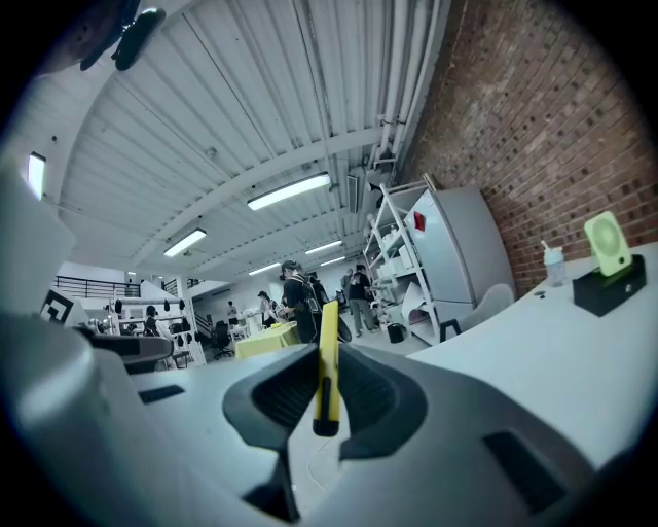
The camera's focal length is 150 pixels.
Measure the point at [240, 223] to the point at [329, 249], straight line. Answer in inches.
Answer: 103.4 inches.
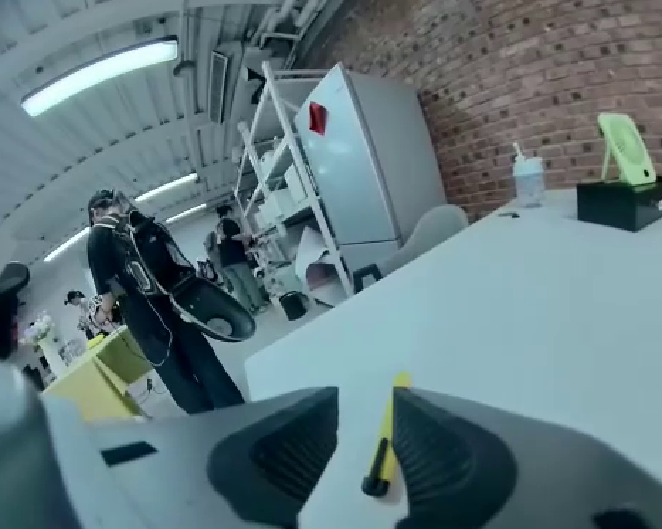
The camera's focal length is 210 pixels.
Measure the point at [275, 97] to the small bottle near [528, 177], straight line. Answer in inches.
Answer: 57.2 inches.
